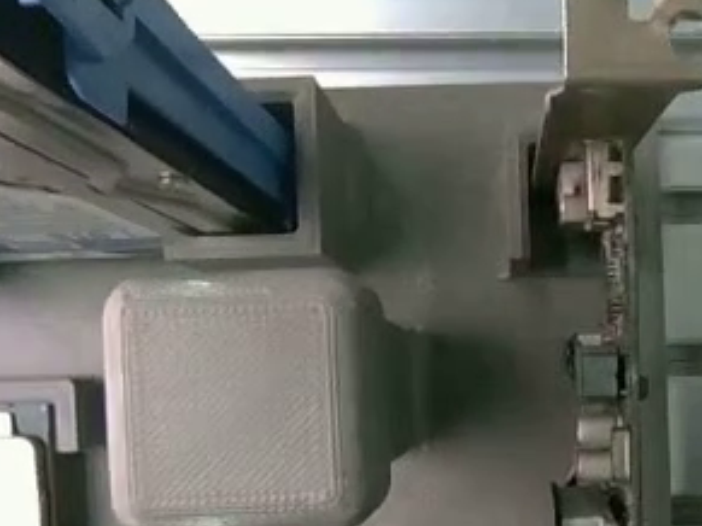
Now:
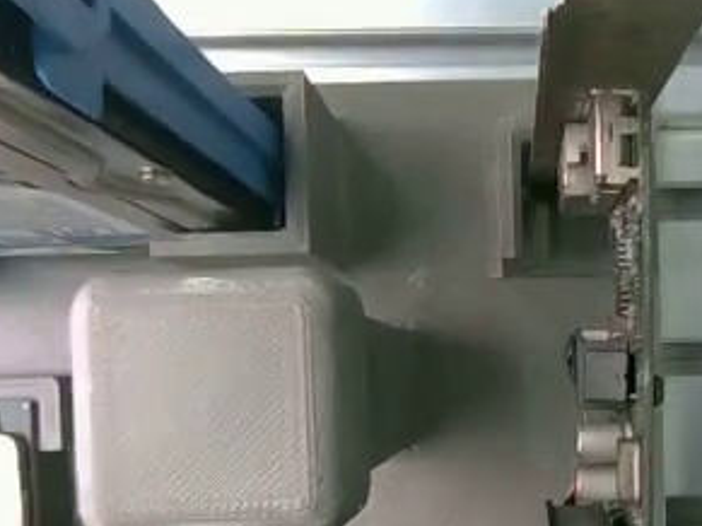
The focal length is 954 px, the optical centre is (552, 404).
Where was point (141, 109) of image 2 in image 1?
[162, 116]
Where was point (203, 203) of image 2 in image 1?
[218, 207]
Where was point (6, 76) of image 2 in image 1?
[38, 84]
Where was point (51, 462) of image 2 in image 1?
[68, 463]
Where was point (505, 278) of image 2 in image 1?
[512, 279]
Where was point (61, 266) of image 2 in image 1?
[76, 270]
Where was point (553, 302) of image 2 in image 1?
[558, 305]
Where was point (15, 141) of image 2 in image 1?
[42, 148]
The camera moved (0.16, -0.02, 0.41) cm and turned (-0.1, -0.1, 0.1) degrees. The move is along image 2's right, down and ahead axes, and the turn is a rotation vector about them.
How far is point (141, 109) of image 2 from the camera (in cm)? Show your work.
In image 1: (162, 116)
Lens distortion: small
Corrected for the turn = (162, 116) rotated by (0.1, 0.1, -0.1) degrees = (163, 115)
Shift in x = 163 - 141 = 22 px
Pixels from centre = 163 - 552 = -389 px
Depth = (focal length * move right - pixels from centre * move ahead) / shift = (954 * 0.16 - (-389) * 0.41) / 22 = (152.64 - (-159.49)) / 22 = 312.13 / 22 = 14.2 cm
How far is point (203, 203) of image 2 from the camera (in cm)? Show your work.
In image 1: (218, 207)
Lens distortion: small
Corrected for the turn = (218, 207) rotated by (0.1, 0.1, -0.1) degrees = (219, 206)
Shift in x = 219 - 203 = 16 px
Pixels from centre = 219 - 552 = -333 px
Depth = (focal length * move right - pixels from centre * move ahead) / shift = (954 * 0.16 - (-333) * 0.41) / 16 = (152.64 - (-136.53)) / 16 = 289.17 / 16 = 18.1 cm
